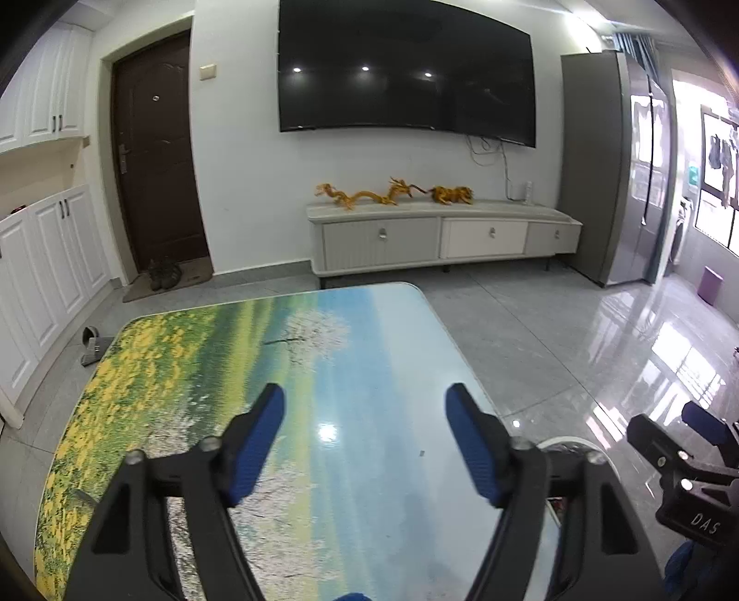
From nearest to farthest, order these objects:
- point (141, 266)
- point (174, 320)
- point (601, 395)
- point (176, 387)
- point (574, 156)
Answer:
point (176, 387) < point (174, 320) < point (601, 395) < point (574, 156) < point (141, 266)

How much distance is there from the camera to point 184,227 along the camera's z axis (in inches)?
71.81

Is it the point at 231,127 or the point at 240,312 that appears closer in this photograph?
the point at 240,312

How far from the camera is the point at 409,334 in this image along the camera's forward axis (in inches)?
15.43

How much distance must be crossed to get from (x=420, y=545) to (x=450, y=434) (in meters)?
0.117

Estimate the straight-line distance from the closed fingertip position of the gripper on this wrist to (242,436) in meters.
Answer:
0.068

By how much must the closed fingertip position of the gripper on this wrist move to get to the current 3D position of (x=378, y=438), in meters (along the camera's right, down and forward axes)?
(0.012, 0.088, 0.126)

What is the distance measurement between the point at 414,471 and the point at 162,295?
1.910 metres

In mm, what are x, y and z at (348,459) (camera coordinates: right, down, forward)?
(-16, 136, 237)

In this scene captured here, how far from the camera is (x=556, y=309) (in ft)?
4.184

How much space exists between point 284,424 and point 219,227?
4.757ft

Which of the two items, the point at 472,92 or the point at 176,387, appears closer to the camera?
the point at 176,387

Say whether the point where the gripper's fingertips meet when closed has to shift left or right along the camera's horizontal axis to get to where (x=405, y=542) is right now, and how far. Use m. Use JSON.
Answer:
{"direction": "right", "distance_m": 0.032}

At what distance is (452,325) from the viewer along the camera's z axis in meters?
1.183

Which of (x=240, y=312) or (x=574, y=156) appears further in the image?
(x=574, y=156)

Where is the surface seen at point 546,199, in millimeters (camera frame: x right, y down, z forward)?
(1361, -847, 1695)

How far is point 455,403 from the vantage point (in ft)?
0.328

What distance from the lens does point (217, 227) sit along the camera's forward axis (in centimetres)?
137.4

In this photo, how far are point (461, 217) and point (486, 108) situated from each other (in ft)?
2.422

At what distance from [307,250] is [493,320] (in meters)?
1.053

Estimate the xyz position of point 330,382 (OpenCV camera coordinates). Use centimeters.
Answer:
(-4.1, 8.2, 32.0)

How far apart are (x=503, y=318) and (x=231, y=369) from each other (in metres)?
1.200

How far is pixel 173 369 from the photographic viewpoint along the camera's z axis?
13.04 inches

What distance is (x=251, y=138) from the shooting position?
115.9 cm

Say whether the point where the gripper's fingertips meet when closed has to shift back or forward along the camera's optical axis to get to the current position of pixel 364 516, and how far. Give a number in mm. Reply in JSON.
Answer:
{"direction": "forward", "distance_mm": 58}

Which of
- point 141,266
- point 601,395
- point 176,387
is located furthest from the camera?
point 141,266

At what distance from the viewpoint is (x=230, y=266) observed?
1521 mm
